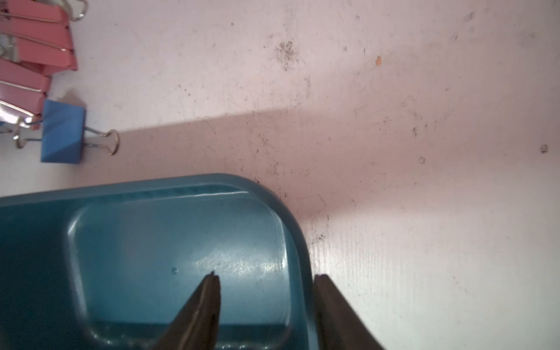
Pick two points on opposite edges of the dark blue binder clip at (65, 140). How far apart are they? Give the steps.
True size ≈ 5.1 cm
Edge pixels: (61, 162), (72, 105)
Size in pixels = √((72 - 61)² + (162 - 105)²) = 58 px
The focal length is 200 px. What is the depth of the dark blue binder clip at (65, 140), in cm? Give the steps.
Depth = focal length · true size / size in pixels = 200 · 5.1 / 58 = 17.6 cm
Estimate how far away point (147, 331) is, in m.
0.187
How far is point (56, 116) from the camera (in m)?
0.178
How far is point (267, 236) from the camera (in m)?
0.167
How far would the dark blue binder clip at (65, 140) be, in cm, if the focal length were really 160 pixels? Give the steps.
Depth = focal length · true size / size in pixels = 160 · 5.1 / 58 = 14.1 cm
